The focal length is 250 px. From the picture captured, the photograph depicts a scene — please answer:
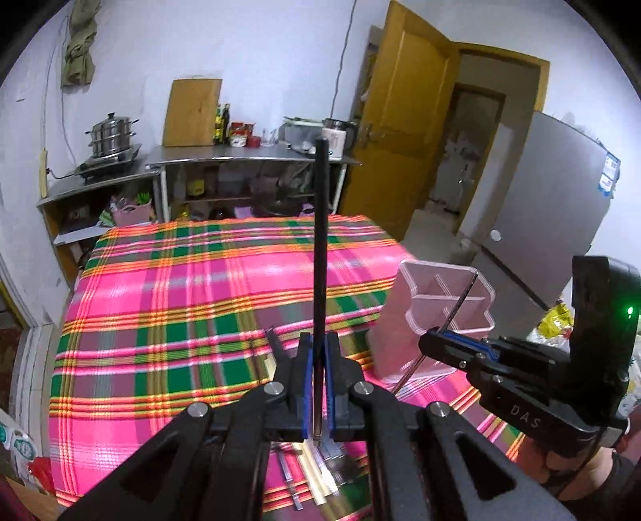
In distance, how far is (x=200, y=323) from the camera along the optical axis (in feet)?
1.07

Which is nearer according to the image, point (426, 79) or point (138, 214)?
point (138, 214)

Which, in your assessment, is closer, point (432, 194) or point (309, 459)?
point (309, 459)

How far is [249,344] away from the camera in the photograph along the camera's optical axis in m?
0.32

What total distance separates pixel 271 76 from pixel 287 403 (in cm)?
171.5

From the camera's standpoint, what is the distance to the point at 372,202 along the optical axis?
1753 mm

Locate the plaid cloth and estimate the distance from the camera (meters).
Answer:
(160,321), 0.311 meters

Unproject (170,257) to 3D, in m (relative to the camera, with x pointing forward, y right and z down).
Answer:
(0.428, -0.289, -0.035)

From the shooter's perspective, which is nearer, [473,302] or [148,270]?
[473,302]

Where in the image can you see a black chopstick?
(321, 249)

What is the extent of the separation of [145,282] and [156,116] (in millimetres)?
1321

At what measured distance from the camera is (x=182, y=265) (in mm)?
414

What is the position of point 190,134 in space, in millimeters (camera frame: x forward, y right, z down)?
(1137, -741, -832)

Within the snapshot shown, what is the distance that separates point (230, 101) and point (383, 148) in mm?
1048

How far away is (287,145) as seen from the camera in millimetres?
1394

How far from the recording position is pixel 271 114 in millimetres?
1339

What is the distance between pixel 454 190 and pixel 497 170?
4.502ft

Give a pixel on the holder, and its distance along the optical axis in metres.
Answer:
[445, 305], 0.292 metres

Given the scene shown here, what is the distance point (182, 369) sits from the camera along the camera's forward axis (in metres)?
0.27

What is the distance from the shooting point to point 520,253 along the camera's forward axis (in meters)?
0.83
